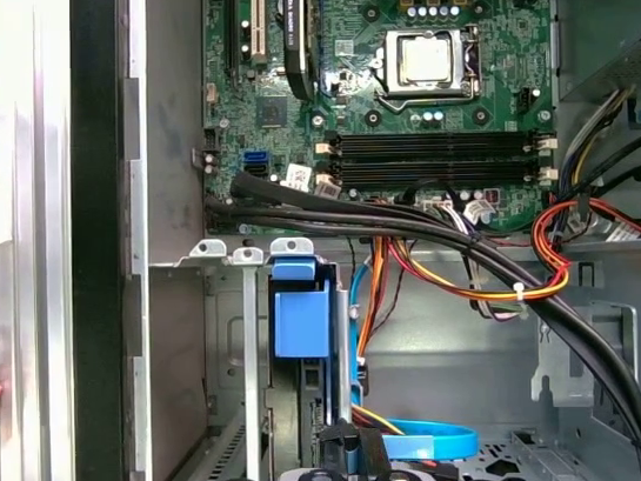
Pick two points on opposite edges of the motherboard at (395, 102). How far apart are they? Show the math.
Actual span ≈ 24.6 cm
Endpoints: (204, 102), (553, 102)
Span in the image = 553 - 204 = 349 px
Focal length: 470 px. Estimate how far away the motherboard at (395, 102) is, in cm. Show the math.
Distance from the camera = focal length × actual span / span in the image = 470 × 24.6 / 349 = 33.1 cm
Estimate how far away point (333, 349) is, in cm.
19.7
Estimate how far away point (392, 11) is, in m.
0.33
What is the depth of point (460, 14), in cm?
32.5
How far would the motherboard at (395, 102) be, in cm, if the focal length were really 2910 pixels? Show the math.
Distance from the camera = focal length × actual span / span in the image = 2910 × 24.6 / 349 = 205.1 cm
